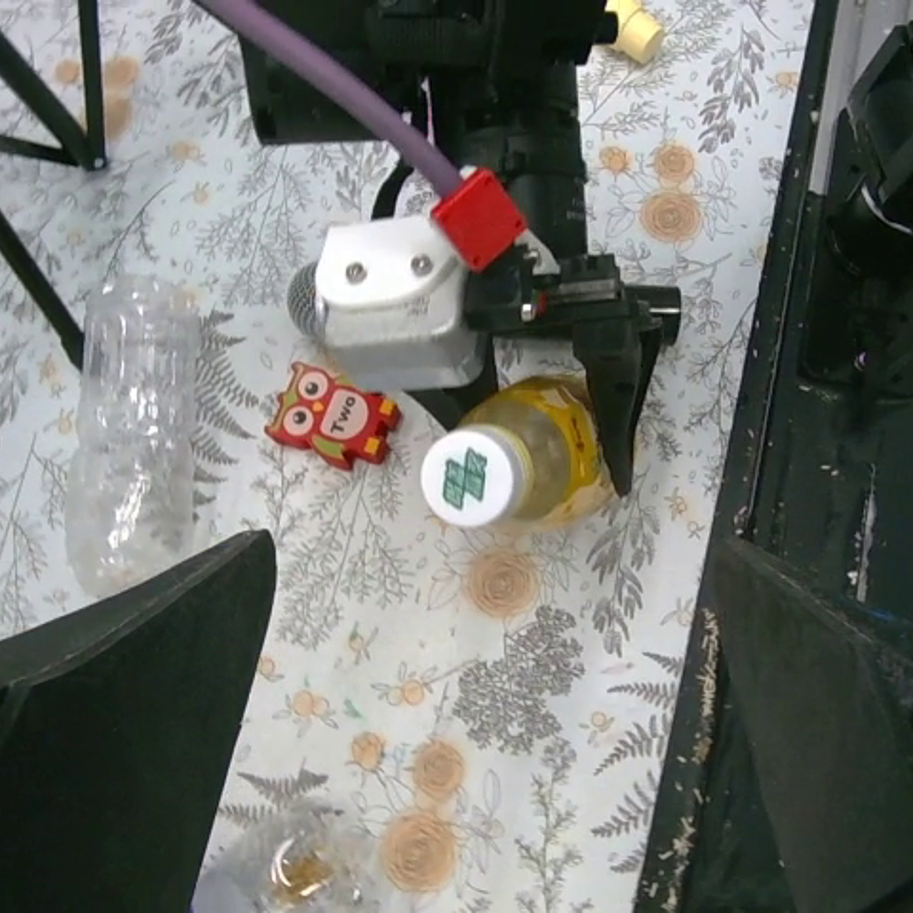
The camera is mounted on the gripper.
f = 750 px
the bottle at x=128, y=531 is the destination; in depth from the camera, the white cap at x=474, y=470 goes farther
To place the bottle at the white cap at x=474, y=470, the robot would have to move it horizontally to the right in the image.
